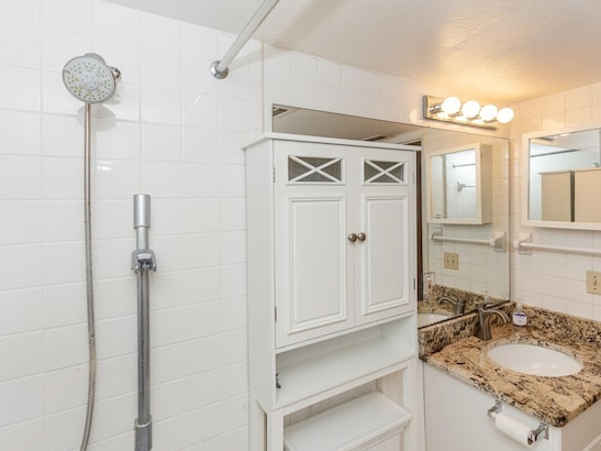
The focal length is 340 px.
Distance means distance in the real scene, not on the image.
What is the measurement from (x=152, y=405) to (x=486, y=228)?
1.79m

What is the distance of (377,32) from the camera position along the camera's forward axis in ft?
3.86

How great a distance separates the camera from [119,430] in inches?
42.0

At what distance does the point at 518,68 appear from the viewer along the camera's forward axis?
145 centimetres

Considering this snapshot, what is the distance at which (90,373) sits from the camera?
3.22 ft

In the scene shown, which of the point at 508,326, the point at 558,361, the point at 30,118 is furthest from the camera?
the point at 508,326

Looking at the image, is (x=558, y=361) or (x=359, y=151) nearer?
(x=359, y=151)

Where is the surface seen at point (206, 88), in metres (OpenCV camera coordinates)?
(-0.33, -0.47, 1.17)

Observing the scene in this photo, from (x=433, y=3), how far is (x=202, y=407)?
151 centimetres

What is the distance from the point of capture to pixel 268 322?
1104 mm

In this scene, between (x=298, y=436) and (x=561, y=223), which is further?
(x=561, y=223)

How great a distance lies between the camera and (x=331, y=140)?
3.76ft

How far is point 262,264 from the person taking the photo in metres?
1.14

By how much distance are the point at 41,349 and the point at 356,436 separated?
1.11m

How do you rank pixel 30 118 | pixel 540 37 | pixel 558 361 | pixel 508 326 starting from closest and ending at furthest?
pixel 30 118
pixel 540 37
pixel 558 361
pixel 508 326

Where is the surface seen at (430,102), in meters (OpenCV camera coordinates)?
(0.64, -0.60, 1.64)

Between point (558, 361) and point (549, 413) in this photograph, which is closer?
point (549, 413)

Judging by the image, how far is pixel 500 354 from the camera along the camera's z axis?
63.7 inches

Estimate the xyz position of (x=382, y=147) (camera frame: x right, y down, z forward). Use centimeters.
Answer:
(32, -30, 128)

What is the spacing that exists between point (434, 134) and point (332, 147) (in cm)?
77

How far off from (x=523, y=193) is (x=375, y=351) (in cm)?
119

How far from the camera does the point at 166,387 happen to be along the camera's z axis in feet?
3.70

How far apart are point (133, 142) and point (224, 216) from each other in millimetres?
370
